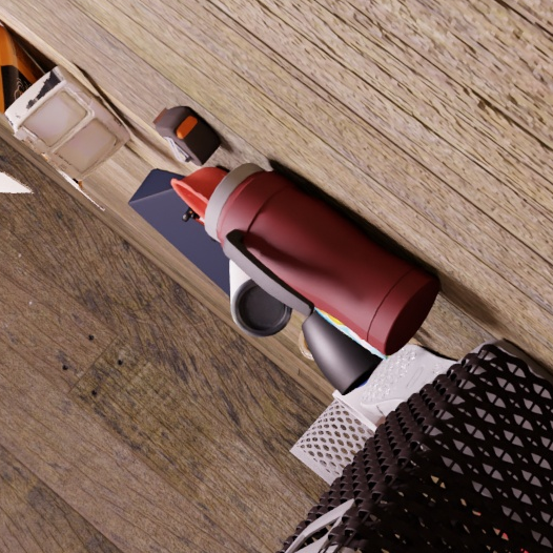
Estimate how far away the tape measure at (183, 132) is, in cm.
92.7
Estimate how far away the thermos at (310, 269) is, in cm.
81.7
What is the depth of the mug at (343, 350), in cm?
121.5
